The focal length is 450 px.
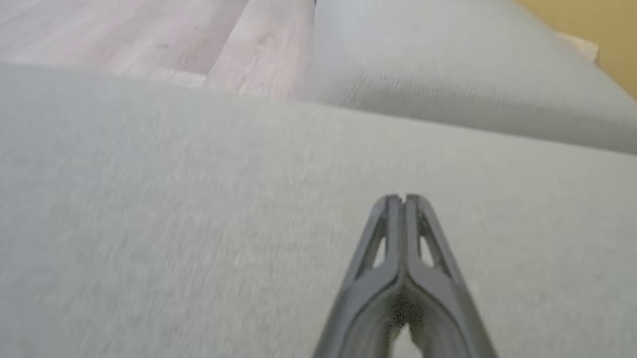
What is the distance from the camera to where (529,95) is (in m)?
0.638

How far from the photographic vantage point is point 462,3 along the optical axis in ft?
3.089

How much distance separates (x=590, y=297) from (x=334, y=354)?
0.245 metres

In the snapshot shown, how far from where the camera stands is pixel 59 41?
4.243 feet

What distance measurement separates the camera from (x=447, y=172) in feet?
1.125

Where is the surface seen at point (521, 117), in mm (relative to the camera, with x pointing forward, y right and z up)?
(630, 300, 91)

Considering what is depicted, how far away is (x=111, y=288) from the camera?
223 mm

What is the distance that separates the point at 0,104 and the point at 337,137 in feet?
0.785

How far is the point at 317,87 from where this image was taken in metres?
0.761

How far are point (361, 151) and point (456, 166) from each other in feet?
0.257

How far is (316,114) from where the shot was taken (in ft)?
1.374

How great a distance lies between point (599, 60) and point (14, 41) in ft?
4.666

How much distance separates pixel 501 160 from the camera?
0.380 metres

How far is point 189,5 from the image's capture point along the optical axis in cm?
171.3

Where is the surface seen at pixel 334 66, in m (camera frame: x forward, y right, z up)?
(0.703, 0.026, 0.175)

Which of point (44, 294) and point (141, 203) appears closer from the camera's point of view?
point (44, 294)

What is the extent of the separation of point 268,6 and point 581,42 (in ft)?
4.207

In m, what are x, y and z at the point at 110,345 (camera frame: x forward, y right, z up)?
(0.201, -0.083, -0.068)

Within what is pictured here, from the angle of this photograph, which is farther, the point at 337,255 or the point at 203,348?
the point at 337,255

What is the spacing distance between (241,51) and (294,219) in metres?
1.275

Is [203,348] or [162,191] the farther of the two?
[162,191]

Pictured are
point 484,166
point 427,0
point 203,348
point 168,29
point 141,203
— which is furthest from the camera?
point 168,29

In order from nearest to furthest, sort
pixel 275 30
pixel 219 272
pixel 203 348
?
pixel 203 348
pixel 219 272
pixel 275 30
